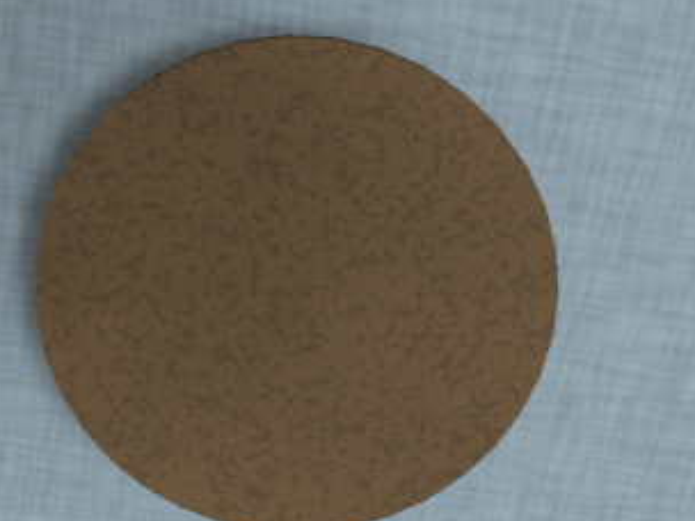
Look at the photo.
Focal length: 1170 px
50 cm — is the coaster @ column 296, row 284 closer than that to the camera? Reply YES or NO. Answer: YES
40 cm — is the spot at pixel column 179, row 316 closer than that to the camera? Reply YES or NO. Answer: YES
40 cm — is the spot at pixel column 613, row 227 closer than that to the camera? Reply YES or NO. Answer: YES
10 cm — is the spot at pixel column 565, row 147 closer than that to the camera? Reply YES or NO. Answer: NO
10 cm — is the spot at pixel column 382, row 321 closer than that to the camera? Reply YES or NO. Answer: NO
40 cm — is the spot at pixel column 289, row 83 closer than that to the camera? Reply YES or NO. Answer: YES
